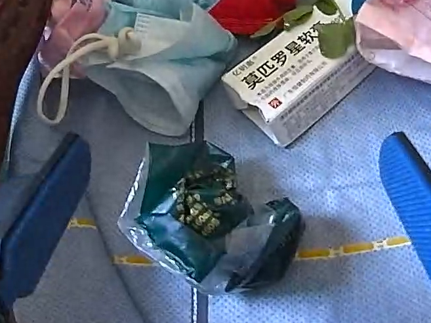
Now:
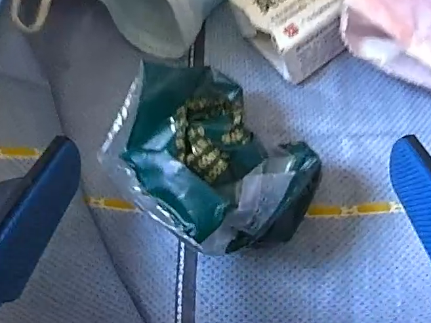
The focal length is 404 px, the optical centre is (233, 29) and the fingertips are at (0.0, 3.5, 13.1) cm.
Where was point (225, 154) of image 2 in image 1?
[217, 213]
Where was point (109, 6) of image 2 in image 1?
[117, 94]
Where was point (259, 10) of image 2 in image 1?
[247, 87]
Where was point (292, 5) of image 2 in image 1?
[275, 80]
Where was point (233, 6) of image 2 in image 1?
[226, 85]
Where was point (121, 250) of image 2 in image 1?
[143, 298]
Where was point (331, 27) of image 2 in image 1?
[312, 94]
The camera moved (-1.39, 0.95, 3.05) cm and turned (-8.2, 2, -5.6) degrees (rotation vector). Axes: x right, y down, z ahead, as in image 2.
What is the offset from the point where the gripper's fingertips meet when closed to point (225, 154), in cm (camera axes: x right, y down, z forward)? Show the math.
In image 1: (217, 213)
Lens distortion: too large to triangulate
Estimated depth ≈ 11.4 cm
Right of the camera = (x − centre x) × depth / focal length = (225 − 233) × 11.4 / 404 = -0.2 cm
Down from the camera = (y − centre y) × depth / focal length = (154 − 29) × 11.4 / 404 = 3.5 cm
From the fingertips = (right, down, depth) − fingertips = (-0.2, 3.5, 11.4) − (0.0, 3.5, 13.1) = (-0.2, 0.0, -1.7) cm
Between the fingers? yes
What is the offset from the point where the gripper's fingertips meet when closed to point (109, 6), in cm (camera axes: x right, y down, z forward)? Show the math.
In image 1: (117, 94)
Lens distortion: too large to triangulate
Estimated depth ≈ 17.5 cm
Right of the camera = (x − centre x) × depth / focal length = (109 − 233) × 17.5 / 404 = -5.4 cm
Down from the camera = (y − centre y) × depth / focal length = (6 − 29) × 17.5 / 404 = -1.0 cm
From the fingertips = (right, down, depth) − fingertips = (-5.4, -1.0, 17.5) − (0.0, 3.5, 13.1) = (-5.4, -4.5, 4.4) cm
Between the fingers? no
